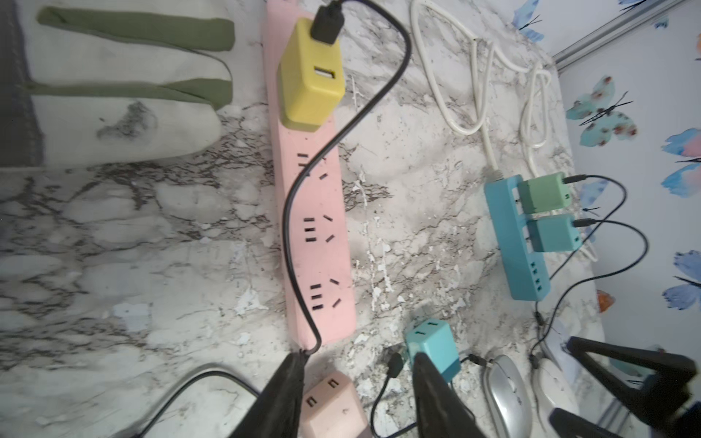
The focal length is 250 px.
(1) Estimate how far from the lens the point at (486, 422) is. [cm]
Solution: 27.7cm from the camera.
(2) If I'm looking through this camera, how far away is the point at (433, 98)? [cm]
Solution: Looks like 30.1cm.
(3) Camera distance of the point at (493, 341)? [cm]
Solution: It's 30.2cm away.
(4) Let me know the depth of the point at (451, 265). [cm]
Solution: Approximately 27.7cm.
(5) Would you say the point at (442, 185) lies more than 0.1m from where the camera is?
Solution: Yes
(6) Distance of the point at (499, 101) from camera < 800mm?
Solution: Yes
